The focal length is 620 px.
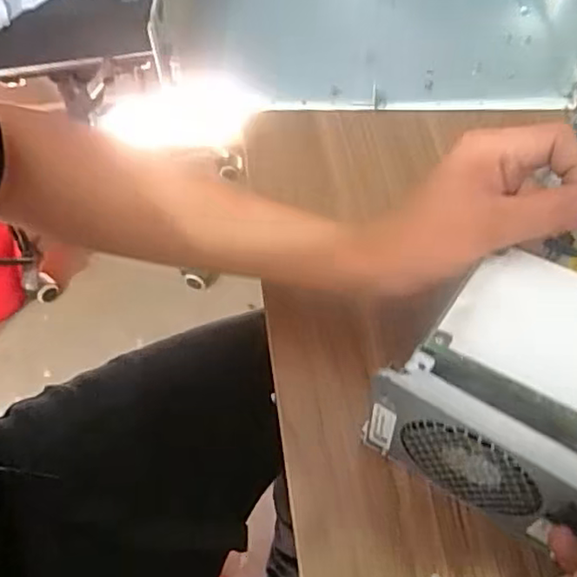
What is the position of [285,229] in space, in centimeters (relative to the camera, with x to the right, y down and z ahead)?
(-0.1, -3.1, 34.8)

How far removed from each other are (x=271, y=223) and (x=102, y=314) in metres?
0.977

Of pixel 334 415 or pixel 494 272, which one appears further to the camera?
pixel 334 415

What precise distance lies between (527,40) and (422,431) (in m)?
0.422

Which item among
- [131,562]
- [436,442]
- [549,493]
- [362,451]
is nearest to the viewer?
[549,493]

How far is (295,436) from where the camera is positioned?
1.146 feet

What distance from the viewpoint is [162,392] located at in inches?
19.47

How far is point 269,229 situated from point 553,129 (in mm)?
153

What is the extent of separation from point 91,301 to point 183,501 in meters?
0.876

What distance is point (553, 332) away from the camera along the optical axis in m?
0.286

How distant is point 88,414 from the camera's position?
1.562 ft

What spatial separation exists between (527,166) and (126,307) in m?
1.048

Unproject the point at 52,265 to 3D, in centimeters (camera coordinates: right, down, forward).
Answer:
(-47.3, -4.0, 128.0)

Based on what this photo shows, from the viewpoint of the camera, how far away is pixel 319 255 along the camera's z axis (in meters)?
0.344

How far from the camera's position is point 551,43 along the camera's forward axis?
550 mm

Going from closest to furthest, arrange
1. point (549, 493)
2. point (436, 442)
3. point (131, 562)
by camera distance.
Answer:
point (549, 493)
point (436, 442)
point (131, 562)

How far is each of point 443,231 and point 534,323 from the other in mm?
65

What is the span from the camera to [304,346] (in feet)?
1.253

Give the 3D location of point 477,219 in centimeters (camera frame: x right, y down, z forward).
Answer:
(9.4, -3.3, 30.8)

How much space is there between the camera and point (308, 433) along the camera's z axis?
349mm

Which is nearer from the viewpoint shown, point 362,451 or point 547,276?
point 547,276

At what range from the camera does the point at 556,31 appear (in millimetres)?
542

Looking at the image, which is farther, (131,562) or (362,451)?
(131,562)
